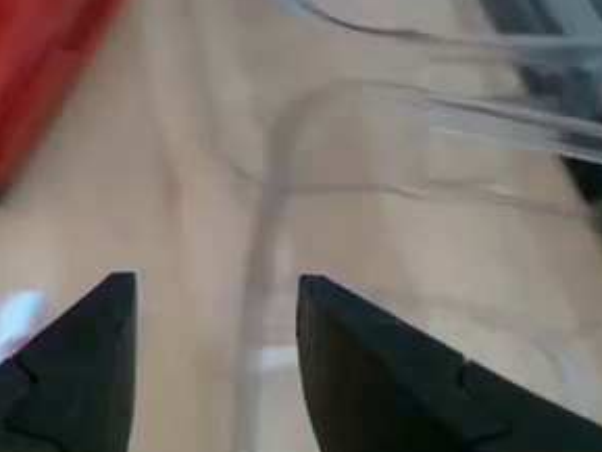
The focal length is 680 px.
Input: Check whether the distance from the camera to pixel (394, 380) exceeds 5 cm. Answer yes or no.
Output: Yes
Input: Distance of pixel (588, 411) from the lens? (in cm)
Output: 28.7 cm
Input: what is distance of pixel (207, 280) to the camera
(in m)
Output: 0.257 m
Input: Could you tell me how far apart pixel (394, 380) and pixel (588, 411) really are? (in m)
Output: 0.239 m
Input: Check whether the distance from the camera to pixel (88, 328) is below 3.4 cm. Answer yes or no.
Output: No
